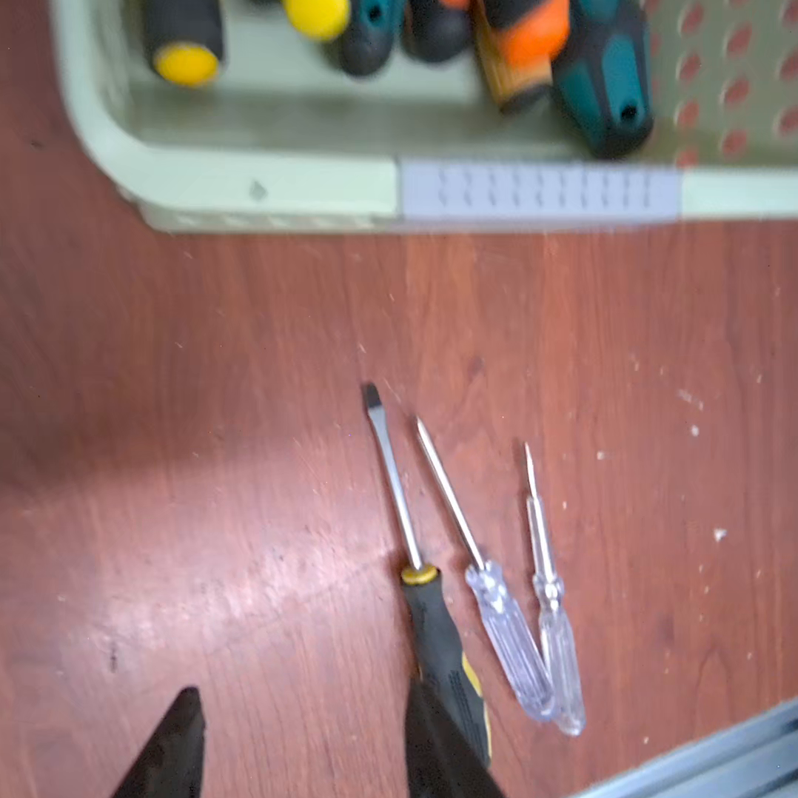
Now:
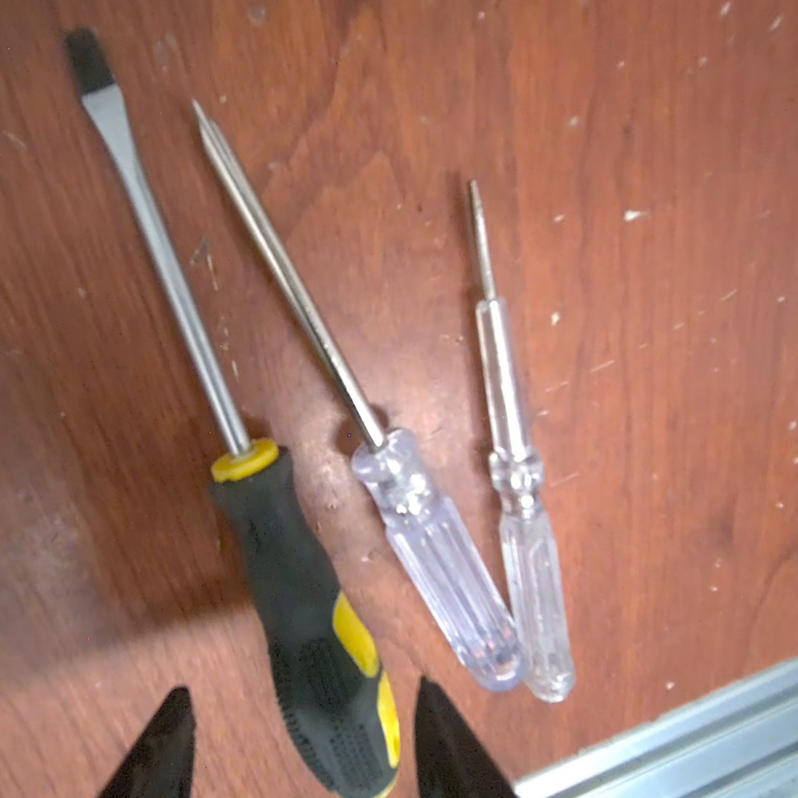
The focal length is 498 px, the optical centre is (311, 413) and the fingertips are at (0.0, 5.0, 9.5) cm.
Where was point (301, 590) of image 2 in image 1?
[447, 644]
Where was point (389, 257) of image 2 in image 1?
[486, 475]
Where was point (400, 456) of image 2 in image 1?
[492, 574]
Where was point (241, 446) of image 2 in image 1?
[418, 565]
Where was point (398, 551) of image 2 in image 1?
[488, 629]
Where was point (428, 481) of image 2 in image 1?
[506, 589]
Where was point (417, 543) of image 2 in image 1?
[500, 624]
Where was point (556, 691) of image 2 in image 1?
[574, 726]
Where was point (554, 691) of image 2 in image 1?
[573, 727]
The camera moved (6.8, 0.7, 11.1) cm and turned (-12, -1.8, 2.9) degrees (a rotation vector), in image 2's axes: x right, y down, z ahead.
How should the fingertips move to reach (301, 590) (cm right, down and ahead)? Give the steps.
In image 1: (447, 644)
Lens distortion: small
With the camera's turn undone = (447, 644) rotated by (12, 1.8, -2.9) degrees = (462, 521)
Parallax in x = 462 - 301 = 161 px
Pixels from centre = 462 - 311 = 151 px
Depth = (focal length * move right - pixels from centre * move ahead) / parallax = (498 * 6.8 - 151 * 11.1) / 161 = (3386.4 - 1676.1) / 161 = 1710.3 / 161 = 10.6 cm
Right of the camera: about -0.2 cm
Down from the camera: about 3.5 cm
From the fingertips = (right, down, depth) - fingertips = (-0.2, 3.5, 10.6) - (0.0, 5.0, 9.5) = (-0.2, -1.5, 1.1) cm
Between the fingers? no
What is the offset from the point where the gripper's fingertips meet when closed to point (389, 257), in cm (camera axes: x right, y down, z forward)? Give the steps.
In image 1: (486, 475)
Lens distortion: small
With the camera's turn undone = (486, 475) rotated by (12, 1.8, -2.9) degrees = (504, 361)
Parallax in x = 504 - 389 = 115 px
Pixels from centre = 504 - 311 = 193 px
Depth = (focal length * move right - pixels from centre * move ahead) / parallax = (498 * 6.8 - 193 * 11.1) / 115 = (3386.4 - 2142.3) / 115 = 1244.1 / 115 = 10.8 cm
Right of the camera: about 1.7 cm
Down from the camera: about -3.2 cm
From the fingertips = (right, down, depth) - fingertips = (1.7, -3.2, 10.8) - (0.0, 5.0, 9.5) = (1.7, -8.2, 1.3) cm
Between the fingers? no
